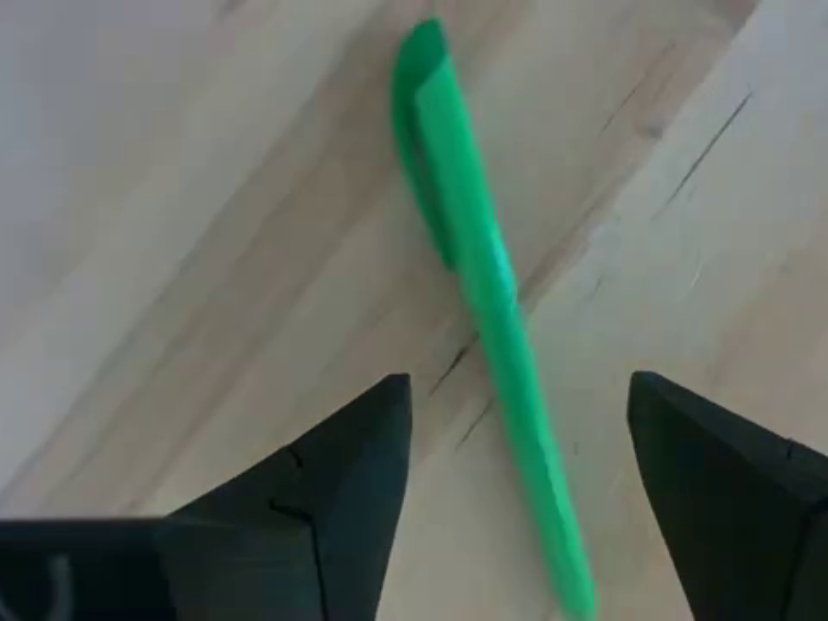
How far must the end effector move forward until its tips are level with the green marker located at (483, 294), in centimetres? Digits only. 2.5
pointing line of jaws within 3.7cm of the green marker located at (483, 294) yes
